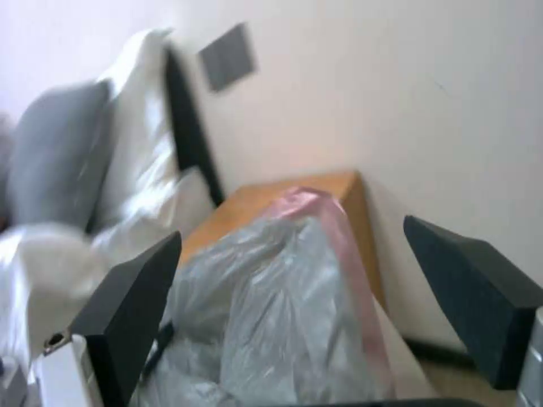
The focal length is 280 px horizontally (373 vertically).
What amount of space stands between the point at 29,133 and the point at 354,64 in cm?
80.5

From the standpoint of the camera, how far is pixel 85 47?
3.535ft

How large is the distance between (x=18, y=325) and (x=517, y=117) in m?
0.859

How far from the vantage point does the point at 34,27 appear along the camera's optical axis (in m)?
1.246

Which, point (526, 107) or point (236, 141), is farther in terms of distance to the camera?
point (236, 141)

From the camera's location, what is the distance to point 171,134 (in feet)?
2.646

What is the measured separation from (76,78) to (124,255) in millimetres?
893

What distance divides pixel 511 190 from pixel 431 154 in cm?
14.1

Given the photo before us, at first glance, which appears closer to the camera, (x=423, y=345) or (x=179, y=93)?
(x=423, y=345)

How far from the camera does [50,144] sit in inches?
26.45

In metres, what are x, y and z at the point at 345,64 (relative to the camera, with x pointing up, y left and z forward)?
(0.220, -0.154, 0.582)

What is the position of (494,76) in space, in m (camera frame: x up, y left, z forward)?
(0.160, -0.371, 0.459)

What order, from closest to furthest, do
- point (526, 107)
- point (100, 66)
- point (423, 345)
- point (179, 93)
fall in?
point (526, 107) → point (423, 345) → point (179, 93) → point (100, 66)

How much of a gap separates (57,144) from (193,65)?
380mm

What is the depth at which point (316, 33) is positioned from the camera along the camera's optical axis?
59.3cm

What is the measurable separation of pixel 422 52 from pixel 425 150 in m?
0.143

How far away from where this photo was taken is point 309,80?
641 mm

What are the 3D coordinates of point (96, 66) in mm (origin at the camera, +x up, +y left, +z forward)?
(409, 699, 1085)

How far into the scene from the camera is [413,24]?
492 mm

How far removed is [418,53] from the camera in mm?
504

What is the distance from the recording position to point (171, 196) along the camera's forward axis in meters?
0.758

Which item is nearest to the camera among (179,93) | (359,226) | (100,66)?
(359,226)

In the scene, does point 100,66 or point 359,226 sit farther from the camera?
point 100,66
